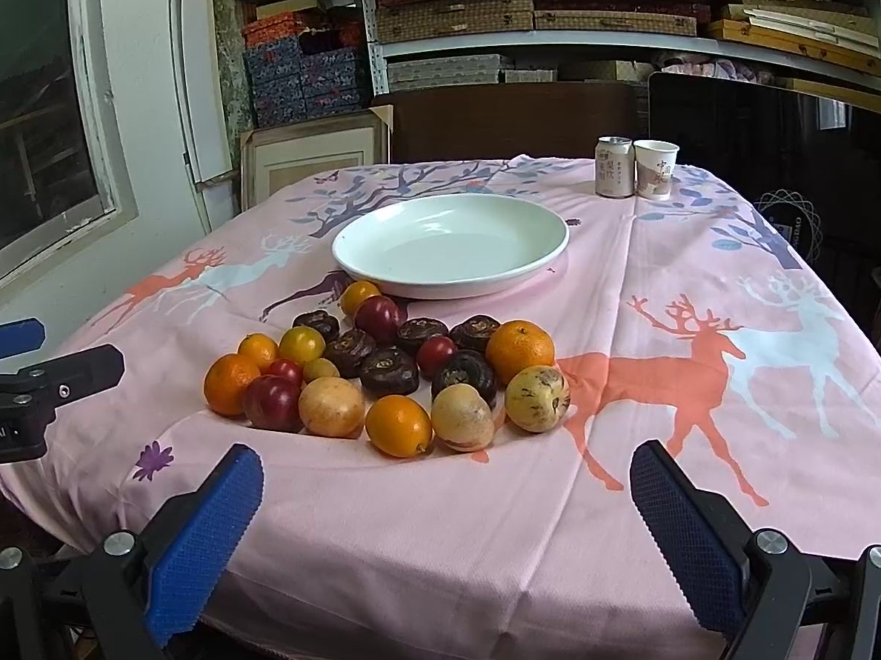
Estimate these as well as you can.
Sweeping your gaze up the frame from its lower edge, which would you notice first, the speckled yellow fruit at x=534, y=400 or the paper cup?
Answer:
the speckled yellow fruit
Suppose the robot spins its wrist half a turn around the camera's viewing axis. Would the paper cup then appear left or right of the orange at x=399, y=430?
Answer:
left
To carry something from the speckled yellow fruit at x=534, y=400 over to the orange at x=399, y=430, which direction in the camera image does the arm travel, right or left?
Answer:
left
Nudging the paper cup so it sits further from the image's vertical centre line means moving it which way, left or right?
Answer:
right
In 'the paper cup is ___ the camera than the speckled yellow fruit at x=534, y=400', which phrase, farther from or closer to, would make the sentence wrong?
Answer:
closer to
